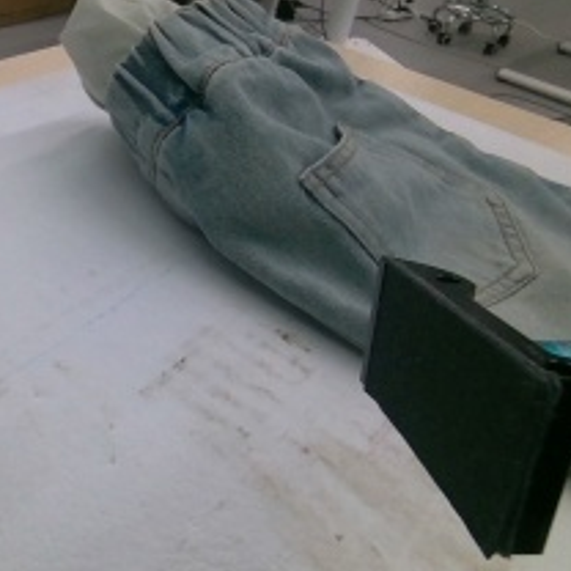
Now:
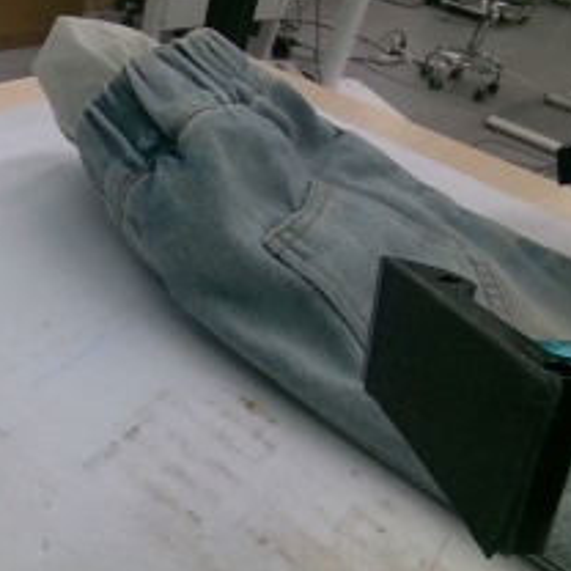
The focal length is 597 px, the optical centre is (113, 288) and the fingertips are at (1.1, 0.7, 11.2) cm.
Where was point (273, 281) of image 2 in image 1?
[303, 221]
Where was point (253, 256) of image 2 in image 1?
[284, 198]
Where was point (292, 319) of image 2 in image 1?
[322, 257]
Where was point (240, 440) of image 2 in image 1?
[279, 367]
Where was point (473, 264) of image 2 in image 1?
[491, 206]
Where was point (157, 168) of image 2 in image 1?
[187, 122]
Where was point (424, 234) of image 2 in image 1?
[444, 178]
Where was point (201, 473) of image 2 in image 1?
[246, 396]
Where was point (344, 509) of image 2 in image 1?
[377, 422]
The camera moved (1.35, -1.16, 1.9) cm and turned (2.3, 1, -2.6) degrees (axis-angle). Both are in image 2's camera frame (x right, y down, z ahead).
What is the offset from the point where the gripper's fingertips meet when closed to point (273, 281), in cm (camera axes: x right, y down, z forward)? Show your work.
Same point in image 1: (303, 221)
Lens distortion: small
With the camera's turn undone = (303, 221) rotated by (-2.3, -1, 2.6) degrees = (293, 254)
Disparity in y = 254 − 281 = -27 px
Pixels from centre = 254 − 288 = -34 px
Depth = (focal length × move down − pixels from centre × move ahead) ÷ disparity = (597 × (-1.16) − (-34) × 1.9) ÷ (-27) = (-692.52 − (-64.6)) ÷ (-27) = -627.92 ÷ (-27) = 23.3 cm
Right of the camera = (x − centre x) × depth ÷ focal length = (273 − 113) × 23.3 ÷ 597 = 6.2 cm
Down from the camera = (y − centre y) × depth ÷ focal length = (281 − 288) × 23.3 ÷ 597 = -0.3 cm
Offset = (right, down, depth) − fingertips = (6.2, -0.3, 23.3) − (1.1, 0.7, 11.2) = (5.1, -1.0, 12.1) cm
Is that point where the fingertips would close? no
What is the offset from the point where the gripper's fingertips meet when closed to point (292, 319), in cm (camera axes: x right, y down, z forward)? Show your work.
Same point in image 1: (322, 257)
Lens distortion: small
With the camera's turn undone = (322, 257) rotated by (-2.3, -1, 2.6) degrees = (311, 290)
Disparity in y = 290 − 319 = -29 px
Pixels from centre = 290 − 288 = 2 px
Depth = (focal length × move down − pixels from centre × move ahead) ÷ disparity = (597 × (-1.16) − 2 × 1.9) ÷ (-29) = (-692.52 − 3.8) ÷ (-29) = -696.32 ÷ (-29) = 24.0 cm
Right of the camera = (x − centre x) × depth ÷ focal length = (292 − 113) × 24.0 ÷ 597 = 7.2 cm
Down from the camera = (y − centre y) × depth ÷ focal length = (319 − 288) × 24.0 ÷ 597 = 1.2 cm
Offset = (right, down, depth) − fingertips = (7.2, 1.2, 24.0) − (1.1, 0.7, 11.2) = (6.1, 0.5, 12.8) cm
Is that point where the fingertips would close? no
